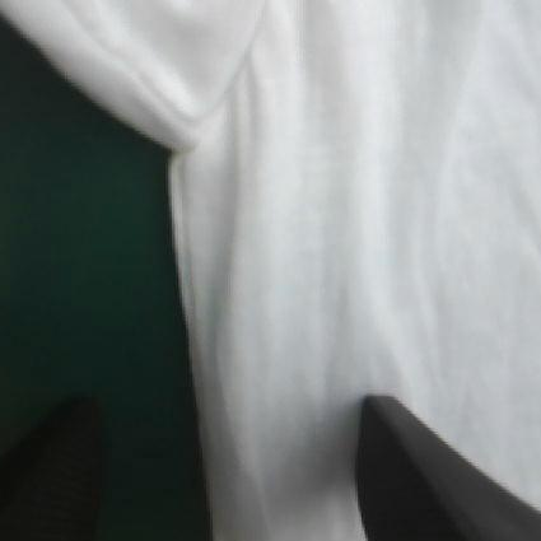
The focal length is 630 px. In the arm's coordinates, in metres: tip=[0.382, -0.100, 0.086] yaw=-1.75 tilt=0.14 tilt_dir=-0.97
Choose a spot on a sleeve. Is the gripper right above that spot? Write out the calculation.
Sleeve: at (159, 63)
Spot straight below the gripper: (236, 437)
Offset right in the picture ≈ -0.010 m
Offset up in the picture ≈ 0.068 m
Picture right, in the arm's axes = (cos(yaw), sin(yaw)) = (cos(-1.75), sin(-1.75)) = (-0.178, -0.984)
Picture up, in the arm's axes = (-sin(yaw), cos(yaw)) = (0.984, -0.178)
Move = offset right × picture right + offset up × picture up = -0.010 × (-0.178, -0.984) + 0.068 × (0.984, -0.178) = (0.069, -0.002) m
New position = tip + move = (0.382, -0.100) + (0.069, -0.002) = (0.451, -0.102) m
Length of the move = √(0.069² + (-0.002)²) = 0.069 m
Lined up (within 0.02 m)? 0.069 ≥ 0.02, so no
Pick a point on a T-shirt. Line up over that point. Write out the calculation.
T-shirt: at (405, 177)
Spot straight below the gripper: (236, 437)
Offset right in the picture ≈ 0.032 m
Offset up in the picture ≈ 0.048 m
Picture right, in the arm's axes = (cos(yaw), sin(yaw)) = (cos(-1.75), sin(-1.75)) = (-0.178, -0.984)
Picture up, in the arm's axes = (-sin(yaw), cos(yaw)) = (0.984, -0.178)
Move = offset right × picture right + offset up × picture up = 0.032 × (-0.178, -0.984) + 0.048 × (0.984, -0.178) = (0.042, -0.040) m
New position = tip + move = (0.382, -0.100) + (0.042, -0.040) = (0.424, -0.140) m
Length of the move = √(0.042² + (-0.040)²) = 0.058 m
Already lined up (within 0.02 m)? 0.058 ≥ 0.02, so no
